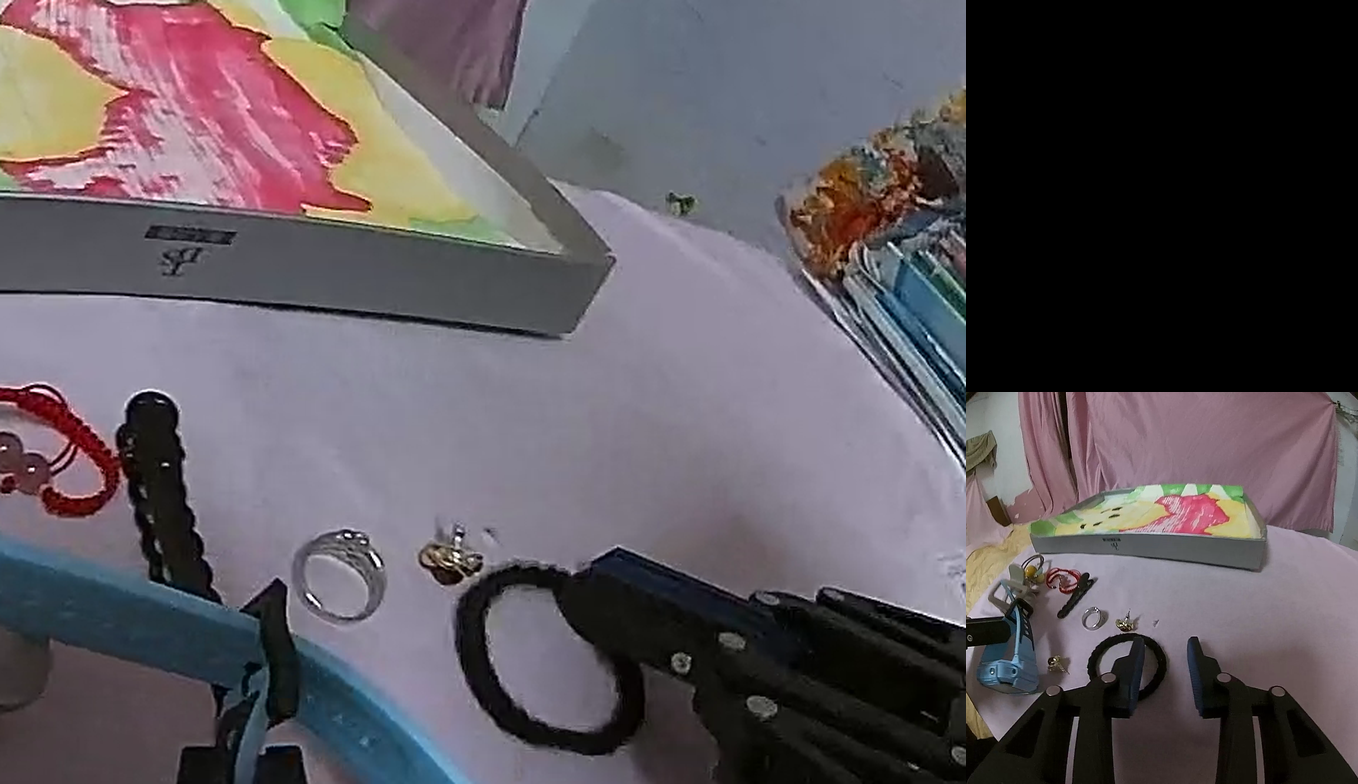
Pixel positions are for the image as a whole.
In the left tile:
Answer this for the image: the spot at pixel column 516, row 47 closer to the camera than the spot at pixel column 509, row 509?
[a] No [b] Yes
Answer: [a]
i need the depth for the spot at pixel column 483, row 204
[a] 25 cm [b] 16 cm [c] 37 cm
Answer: [c]
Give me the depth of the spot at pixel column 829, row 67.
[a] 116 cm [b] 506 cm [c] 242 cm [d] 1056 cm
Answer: [a]
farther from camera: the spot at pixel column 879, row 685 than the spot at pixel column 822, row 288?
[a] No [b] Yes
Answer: [a]
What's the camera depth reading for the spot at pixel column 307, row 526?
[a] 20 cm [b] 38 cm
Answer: [a]
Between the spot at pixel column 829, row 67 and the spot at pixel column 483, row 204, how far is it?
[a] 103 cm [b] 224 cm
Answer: [a]
